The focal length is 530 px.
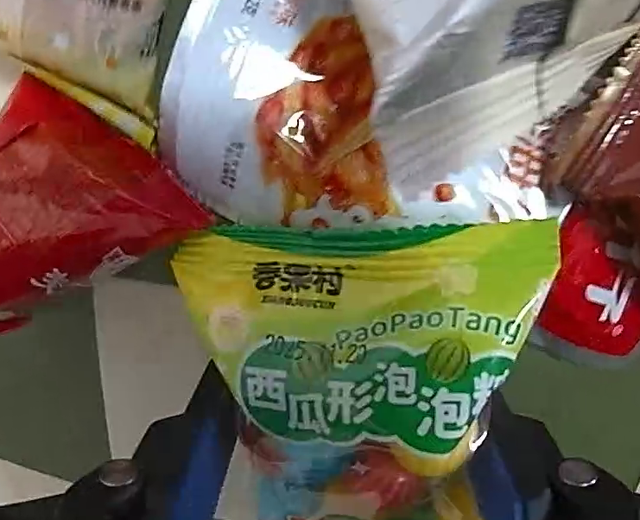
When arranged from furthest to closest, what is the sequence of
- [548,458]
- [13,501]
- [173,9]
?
[13,501] → [173,9] → [548,458]

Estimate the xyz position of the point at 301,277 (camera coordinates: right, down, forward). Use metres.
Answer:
(-0.003, 0.003, 0.092)

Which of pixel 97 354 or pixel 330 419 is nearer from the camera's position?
pixel 330 419

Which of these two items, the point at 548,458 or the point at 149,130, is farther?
the point at 149,130

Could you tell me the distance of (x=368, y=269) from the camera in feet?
0.30

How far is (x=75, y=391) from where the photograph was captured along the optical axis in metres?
0.14

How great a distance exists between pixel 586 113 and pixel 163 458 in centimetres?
10.6

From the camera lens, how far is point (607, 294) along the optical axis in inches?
4.42

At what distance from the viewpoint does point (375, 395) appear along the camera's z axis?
3.51 inches

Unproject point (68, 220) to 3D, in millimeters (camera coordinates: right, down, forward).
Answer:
(-49, -7, 95)

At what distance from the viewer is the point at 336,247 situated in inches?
3.72

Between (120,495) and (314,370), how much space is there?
39mm

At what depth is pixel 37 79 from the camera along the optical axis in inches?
4.02

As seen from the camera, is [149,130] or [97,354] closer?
[149,130]

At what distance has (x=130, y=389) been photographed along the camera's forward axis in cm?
13.3

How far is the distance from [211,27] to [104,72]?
0.99 inches

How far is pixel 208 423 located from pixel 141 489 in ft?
0.07

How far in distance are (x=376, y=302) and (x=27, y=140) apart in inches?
3.04

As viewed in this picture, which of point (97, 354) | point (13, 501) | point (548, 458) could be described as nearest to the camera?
point (548, 458)

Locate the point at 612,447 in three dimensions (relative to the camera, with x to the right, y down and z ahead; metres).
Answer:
(0.081, 0.054, 0.125)

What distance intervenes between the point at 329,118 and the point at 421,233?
2.9 centimetres

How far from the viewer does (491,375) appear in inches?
3.39

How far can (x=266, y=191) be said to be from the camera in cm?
10.5
